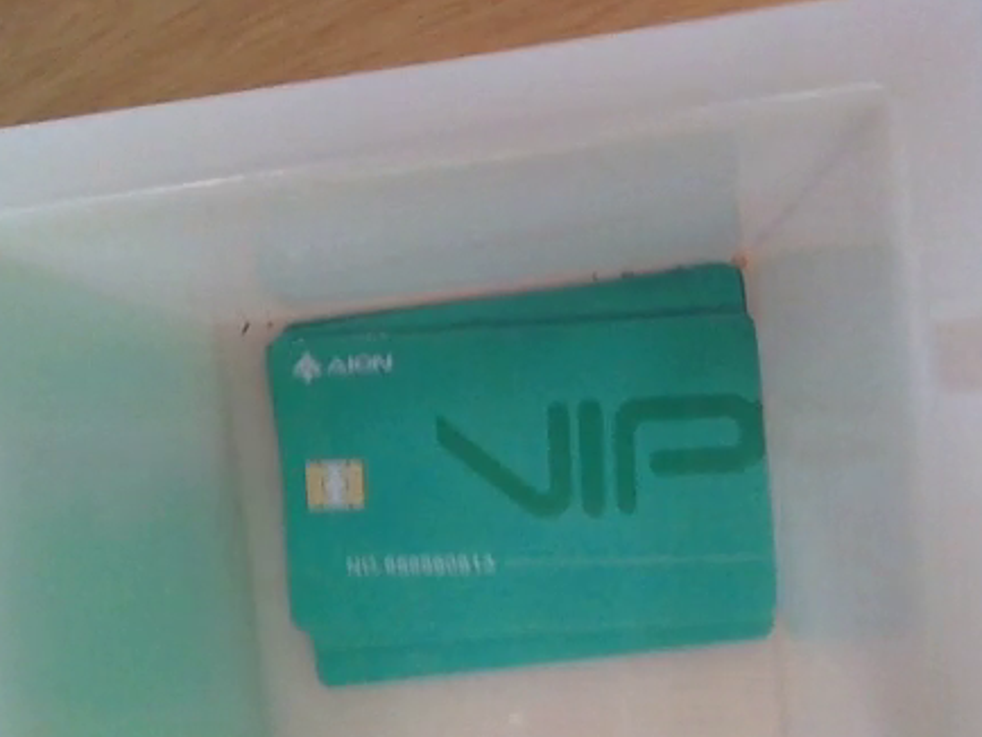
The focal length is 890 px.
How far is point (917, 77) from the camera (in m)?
0.084
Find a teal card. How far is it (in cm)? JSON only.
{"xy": [528, 471], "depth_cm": 16.2}
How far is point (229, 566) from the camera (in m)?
0.166
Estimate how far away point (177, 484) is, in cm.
14.8
